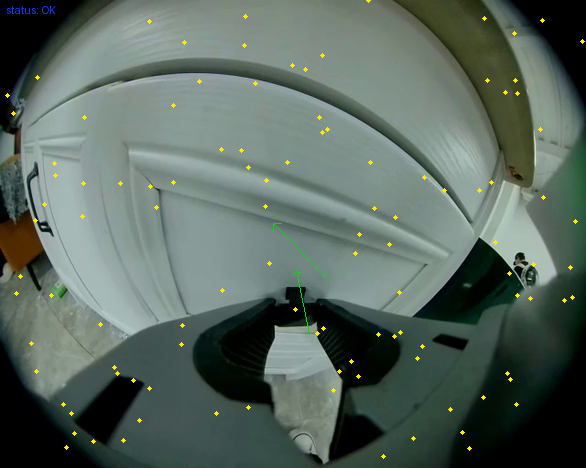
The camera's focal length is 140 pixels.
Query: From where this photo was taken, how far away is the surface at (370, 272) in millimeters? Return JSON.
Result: {"result_mm": 99}
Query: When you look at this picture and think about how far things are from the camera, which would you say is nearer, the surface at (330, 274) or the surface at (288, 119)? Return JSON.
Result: {"result": "surface at (288, 119)"}
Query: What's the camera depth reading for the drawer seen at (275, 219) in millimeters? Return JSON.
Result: {"result_mm": 70}
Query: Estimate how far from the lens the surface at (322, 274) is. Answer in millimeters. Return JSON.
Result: {"result_mm": 95}
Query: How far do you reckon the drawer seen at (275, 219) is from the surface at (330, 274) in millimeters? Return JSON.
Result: {"result_mm": 58}
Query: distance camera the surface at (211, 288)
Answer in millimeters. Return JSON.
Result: {"result_mm": 96}
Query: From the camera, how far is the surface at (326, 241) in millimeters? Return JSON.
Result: {"result_mm": 81}
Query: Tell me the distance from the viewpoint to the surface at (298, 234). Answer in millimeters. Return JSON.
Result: {"result_mm": 77}
